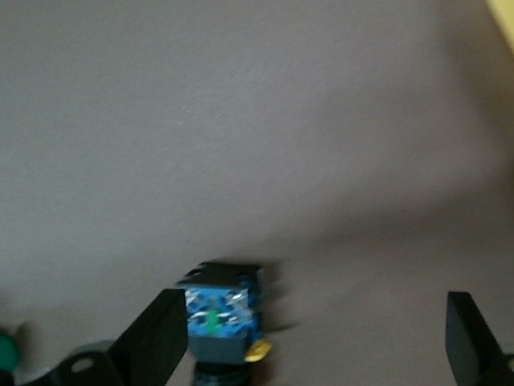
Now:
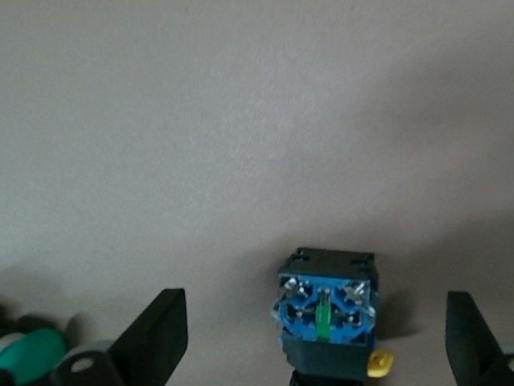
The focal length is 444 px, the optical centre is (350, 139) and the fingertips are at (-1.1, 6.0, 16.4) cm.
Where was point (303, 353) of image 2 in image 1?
[199, 346]
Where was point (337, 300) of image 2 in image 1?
[221, 305]
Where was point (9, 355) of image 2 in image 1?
out of view
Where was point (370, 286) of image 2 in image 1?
[249, 292]
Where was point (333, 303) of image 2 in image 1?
[218, 307]
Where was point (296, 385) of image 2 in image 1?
[196, 370]
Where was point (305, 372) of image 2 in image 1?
[202, 360]
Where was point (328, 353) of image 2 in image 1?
[216, 345]
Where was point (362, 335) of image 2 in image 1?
[241, 330]
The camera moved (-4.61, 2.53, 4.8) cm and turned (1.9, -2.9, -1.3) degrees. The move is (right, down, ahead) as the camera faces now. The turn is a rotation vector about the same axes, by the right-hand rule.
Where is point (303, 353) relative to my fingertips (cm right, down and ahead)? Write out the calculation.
Same point in image 1: (199, 346)
Lens distortion: small
Corrected for the turn = (199, 346) rotated by (-1.9, 2.9, 1.3) degrees = (217, 357)
Shift in x = 217 − 303 = -86 px
Pixels from centre = 217 − 350 = -133 px
Depth = (focal length × move right − pixels from centre × move ahead) ÷ shift = (444 × (-4.61) − (-133) × 4.8) ÷ (-86) = (-2046.84 − (-638.4)) ÷ (-86) = -1408.44 ÷ (-86) = 16.4 cm
Right of the camera = (x − centre x) × depth ÷ focal length = (303 − 350) × 16.4 ÷ 444 = -1.7 cm
Down from the camera = (y − centre y) × depth ÷ focal length = (353 − 139) × 16.4 ÷ 444 = 7.9 cm
Offset = (right, down, depth) − fingertips = (-1.7, 7.9, 16.4) − (-1.1, 6.0, 16.4) = (-0.6, 1.9, 0.0) cm
Between the fingers? no
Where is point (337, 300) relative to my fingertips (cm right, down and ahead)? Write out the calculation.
Same point in image 1: (221, 305)
Lens distortion: small
Corrected for the turn = (221, 305) rotated by (-1.9, 2.9, 1.3) degrees = (240, 317)
Shift in x = 240 − 337 = -97 px
Pixels from centre = 240 − 350 = -110 px
Depth = (focal length × move right − pixels from centre × move ahead) ÷ shift = (444 × (-4.61) − (-110) × 4.8) ÷ (-97) = (-2046.84 − (-528)) ÷ (-97) = -1518.84 ÷ (-97) = 15.7 cm
Right of the camera = (x − centre x) × depth ÷ focal length = (337 − 350) × 15.7 ÷ 444 = -0.5 cm
Down from the camera = (y − centre y) × depth ÷ focal length = (300 − 139) × 15.7 ÷ 444 = 5.7 cm
Offset = (right, down, depth) − fingertips = (-0.5, 5.7, 15.7) − (-1.1, 6.0, 16.4) = (0.6, -0.3, -0.7) cm
Between the fingers? yes
